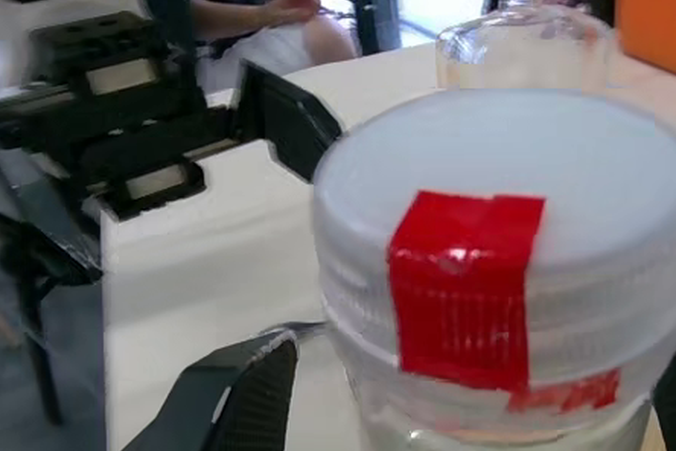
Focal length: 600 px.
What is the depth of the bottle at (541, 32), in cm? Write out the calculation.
True span ≈ 9.3 cm
Opposite edges: (444, 30), (609, 34)
Span in the image = √((609 − 444)² + (34 − 30)²) = 165 px
Distance = focal length × true span / span in the image = 600 × 9.3 / 165 = 33.8 cm
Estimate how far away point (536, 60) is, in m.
0.33
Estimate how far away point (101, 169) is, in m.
0.18
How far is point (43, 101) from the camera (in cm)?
16.5
